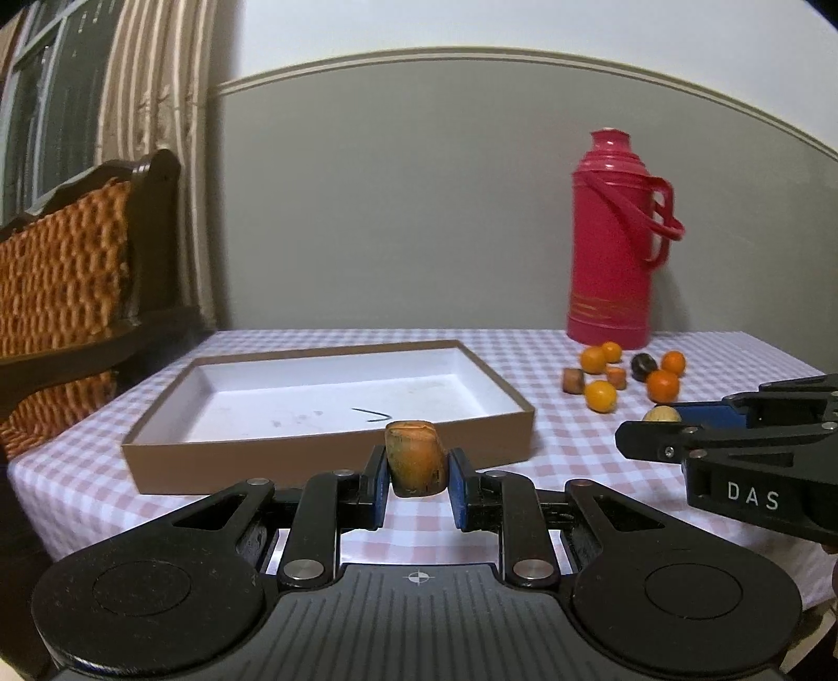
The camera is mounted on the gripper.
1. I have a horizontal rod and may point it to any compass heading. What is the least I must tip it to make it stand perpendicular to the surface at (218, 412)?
89°
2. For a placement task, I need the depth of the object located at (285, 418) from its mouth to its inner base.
4 cm
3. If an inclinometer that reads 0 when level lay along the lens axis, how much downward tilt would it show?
16°
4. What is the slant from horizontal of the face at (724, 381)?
0°
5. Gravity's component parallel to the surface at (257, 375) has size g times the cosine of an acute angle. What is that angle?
4°
